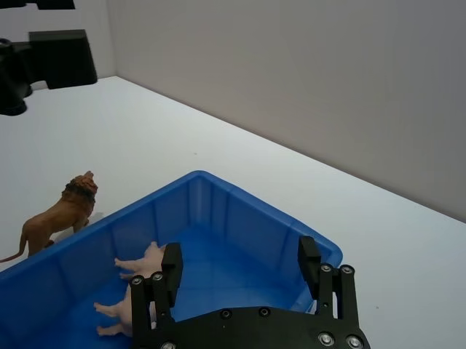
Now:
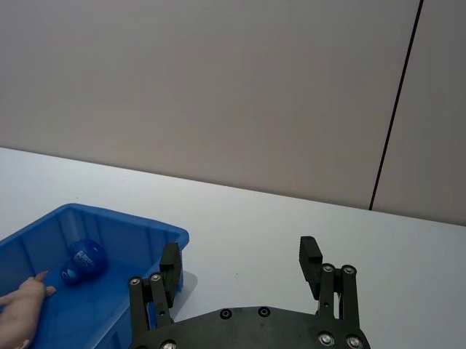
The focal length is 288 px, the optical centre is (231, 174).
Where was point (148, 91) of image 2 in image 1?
[298, 46]
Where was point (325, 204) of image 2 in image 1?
out of view
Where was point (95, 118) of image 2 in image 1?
[228, 67]
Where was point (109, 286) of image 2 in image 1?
[227, 275]
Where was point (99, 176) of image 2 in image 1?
[218, 132]
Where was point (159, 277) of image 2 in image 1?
on the gripper
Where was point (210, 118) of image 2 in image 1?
[368, 94]
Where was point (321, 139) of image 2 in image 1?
out of view
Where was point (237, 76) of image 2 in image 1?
[433, 46]
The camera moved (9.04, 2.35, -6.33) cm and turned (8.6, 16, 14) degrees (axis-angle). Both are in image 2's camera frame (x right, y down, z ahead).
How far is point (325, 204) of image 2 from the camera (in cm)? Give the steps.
Same point in image 1: out of view, so can't triangulate
Depth ≈ 51.0 cm
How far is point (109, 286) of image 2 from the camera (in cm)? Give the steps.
Same point in image 1: (227, 275)
Lens distortion: small
Corrected for the turn = (227, 275) rotated by (-8.6, -16, -14) degrees = (175, 339)
Disparity in x = 175 - 109 = 66 px
Pixels from centre = 175 - 231 = -56 px
Depth = (focal length * move right - pixels from centre * move ahead) / disparity = (288 * 9.04 - (-56) * (-6.33)) / 66 = (2603.52 - 354.48) / 66 = 2249.04 / 66 = 34.1 cm
